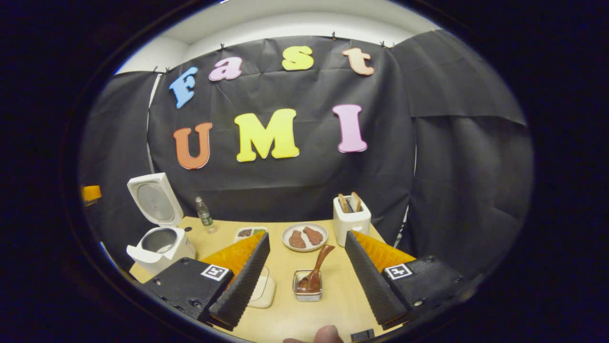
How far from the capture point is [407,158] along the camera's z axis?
83.5 centimetres

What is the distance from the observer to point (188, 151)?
733mm

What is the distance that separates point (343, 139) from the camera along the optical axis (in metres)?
0.81

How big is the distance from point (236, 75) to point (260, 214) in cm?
101.4

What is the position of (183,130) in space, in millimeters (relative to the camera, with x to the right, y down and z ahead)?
(-779, -315, 696)

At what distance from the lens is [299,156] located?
2.691ft

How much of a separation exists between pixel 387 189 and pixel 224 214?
3.463 ft

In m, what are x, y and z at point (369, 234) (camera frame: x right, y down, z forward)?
(0.280, 0.300, 0.582)

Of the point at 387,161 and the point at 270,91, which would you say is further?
the point at 387,161

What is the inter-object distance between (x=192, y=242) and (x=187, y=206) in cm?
38.4

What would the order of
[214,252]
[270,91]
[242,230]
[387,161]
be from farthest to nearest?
[387,161]
[270,91]
[242,230]
[214,252]

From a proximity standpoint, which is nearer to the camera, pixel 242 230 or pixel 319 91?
pixel 242 230

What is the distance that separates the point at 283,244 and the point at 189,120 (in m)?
0.98

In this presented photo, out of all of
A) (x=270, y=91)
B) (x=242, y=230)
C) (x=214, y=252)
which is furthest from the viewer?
(x=270, y=91)

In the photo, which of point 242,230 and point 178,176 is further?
point 178,176

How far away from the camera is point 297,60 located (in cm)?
71.3

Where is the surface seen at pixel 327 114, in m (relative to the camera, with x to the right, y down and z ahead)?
(0.117, -0.385, 0.792)

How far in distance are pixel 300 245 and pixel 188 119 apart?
103.4 cm

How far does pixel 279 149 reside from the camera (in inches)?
32.09

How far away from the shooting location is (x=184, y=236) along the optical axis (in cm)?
39.4

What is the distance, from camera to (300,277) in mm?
335

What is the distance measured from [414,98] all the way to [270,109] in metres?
0.94

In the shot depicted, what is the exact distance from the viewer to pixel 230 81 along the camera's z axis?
702 millimetres
